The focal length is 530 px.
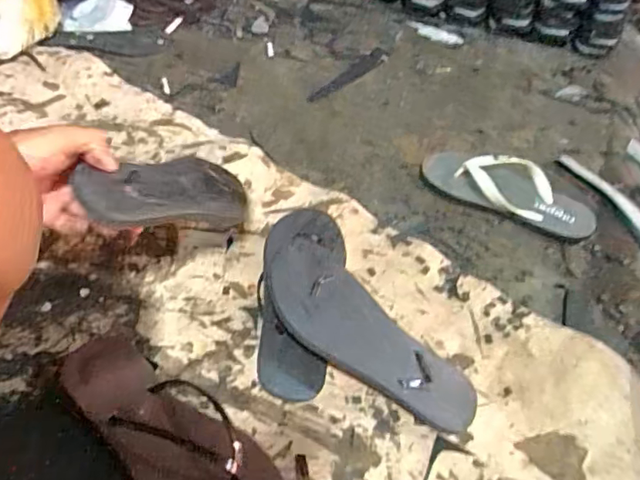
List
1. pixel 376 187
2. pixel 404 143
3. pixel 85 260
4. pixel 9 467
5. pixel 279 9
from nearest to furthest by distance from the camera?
pixel 9 467 → pixel 85 260 → pixel 376 187 → pixel 404 143 → pixel 279 9

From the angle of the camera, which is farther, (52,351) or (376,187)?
(376,187)

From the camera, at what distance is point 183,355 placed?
1.841 ft

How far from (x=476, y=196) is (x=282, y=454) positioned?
0.46 m

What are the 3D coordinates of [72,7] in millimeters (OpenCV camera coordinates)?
(-489, -461, 1040)

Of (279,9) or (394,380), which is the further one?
(279,9)

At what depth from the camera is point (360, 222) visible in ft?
2.36

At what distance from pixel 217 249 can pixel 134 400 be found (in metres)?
0.22

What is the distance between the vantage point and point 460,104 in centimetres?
95.3

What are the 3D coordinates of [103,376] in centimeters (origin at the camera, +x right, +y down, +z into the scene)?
(-21.6, 13.7, 52.5)

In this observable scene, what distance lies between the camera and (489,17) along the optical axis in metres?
1.16

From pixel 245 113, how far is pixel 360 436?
558 millimetres

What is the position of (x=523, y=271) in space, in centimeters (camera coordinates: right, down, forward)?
(26.8, 4.1, 69.2)

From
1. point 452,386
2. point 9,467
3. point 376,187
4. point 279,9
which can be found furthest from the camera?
point 279,9

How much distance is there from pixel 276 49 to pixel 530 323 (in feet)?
2.36

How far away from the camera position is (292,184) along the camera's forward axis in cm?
76.2

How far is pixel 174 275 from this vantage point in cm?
63.4

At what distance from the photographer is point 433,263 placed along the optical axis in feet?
2.22

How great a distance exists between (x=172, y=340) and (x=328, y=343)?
0.18 metres

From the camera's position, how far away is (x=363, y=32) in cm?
113.5

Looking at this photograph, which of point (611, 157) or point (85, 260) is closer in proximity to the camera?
point (85, 260)

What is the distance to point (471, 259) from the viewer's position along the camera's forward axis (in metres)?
0.70

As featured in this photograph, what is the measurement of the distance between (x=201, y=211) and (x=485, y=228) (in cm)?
41.3
